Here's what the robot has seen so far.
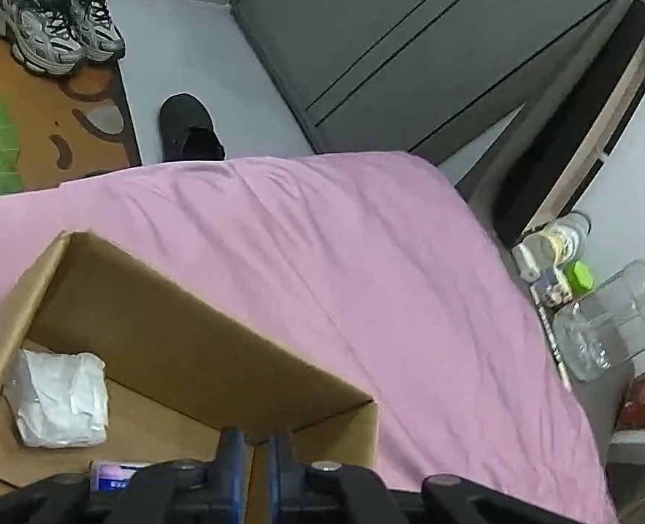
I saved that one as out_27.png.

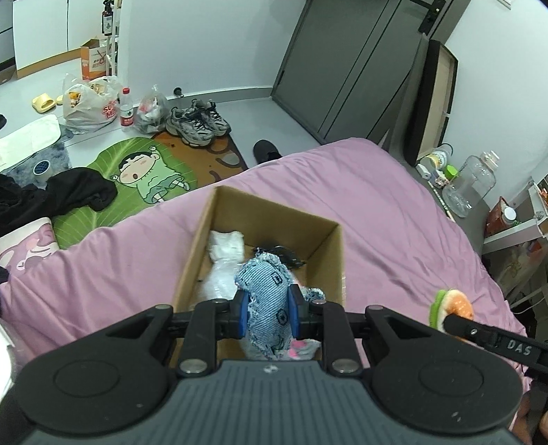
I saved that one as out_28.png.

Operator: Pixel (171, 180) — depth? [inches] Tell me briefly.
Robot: It's roughly 37.0 in from the lens.
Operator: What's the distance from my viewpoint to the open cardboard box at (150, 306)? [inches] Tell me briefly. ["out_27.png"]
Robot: Depth: 8.2 in.
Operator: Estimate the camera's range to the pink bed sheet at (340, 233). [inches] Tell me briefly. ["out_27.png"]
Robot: 17.1 in from the camera.
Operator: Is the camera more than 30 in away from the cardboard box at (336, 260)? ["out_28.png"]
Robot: nope
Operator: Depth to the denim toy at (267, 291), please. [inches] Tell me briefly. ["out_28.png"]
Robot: Its depth is about 5.4 in.
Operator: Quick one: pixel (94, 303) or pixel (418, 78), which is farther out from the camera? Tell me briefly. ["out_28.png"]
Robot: Pixel (418, 78) lies farther out.
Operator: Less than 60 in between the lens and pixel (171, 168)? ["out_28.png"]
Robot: yep
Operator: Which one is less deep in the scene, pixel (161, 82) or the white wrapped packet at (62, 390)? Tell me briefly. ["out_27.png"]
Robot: The white wrapped packet at (62, 390) is nearer the lens.
